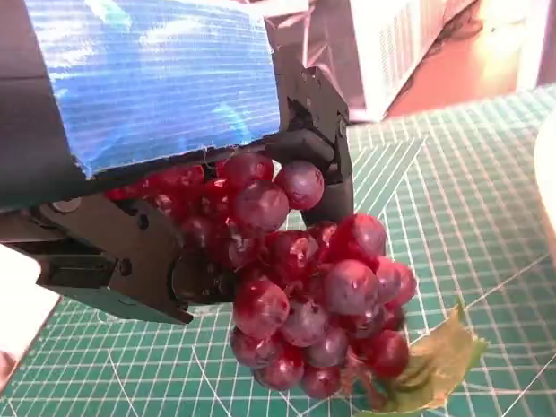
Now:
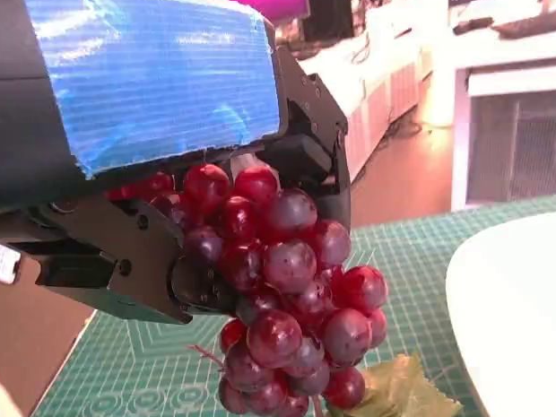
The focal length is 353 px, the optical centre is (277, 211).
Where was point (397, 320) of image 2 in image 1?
[455, 215]
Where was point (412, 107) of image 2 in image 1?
[473, 1]
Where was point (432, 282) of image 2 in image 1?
[503, 170]
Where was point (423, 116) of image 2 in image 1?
[486, 11]
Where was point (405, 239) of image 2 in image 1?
[467, 124]
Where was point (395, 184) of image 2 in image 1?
[447, 93]
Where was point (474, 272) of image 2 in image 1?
out of view
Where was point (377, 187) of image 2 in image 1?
[427, 98]
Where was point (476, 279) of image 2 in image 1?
out of view
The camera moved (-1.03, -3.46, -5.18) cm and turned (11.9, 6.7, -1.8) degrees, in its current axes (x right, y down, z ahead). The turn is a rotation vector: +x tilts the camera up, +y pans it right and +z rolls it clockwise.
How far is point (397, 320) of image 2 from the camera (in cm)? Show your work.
In image 1: (455, 215)
Lens distortion: small
With the camera's turn undone = (455, 215) rotated by (-11.9, -6.7, 1.8) degrees = (408, 292)
Parallax in y = 292 - 320 = -28 px
Pixels from centre = 292 - 211 = 81 px
Depth = (focal length · move down - pixels from centre · move ahead) / parallax = (353 · (-3.46) - 81 · (-5.18)) / (-28) = (-1221.38 - (-419.58)) / (-28) = -801.8 / (-28) = 28.6 cm
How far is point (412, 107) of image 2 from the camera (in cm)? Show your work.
In image 1: (473, 1)
Lens distortion: small
With the camera's turn undone = (473, 1) rotated by (-11.9, -6.7, 1.8) degrees = (412, 103)
Parallax in y = 103 - 107 = -4 px, too small to triangulate
Depth ≈ 319.0 cm
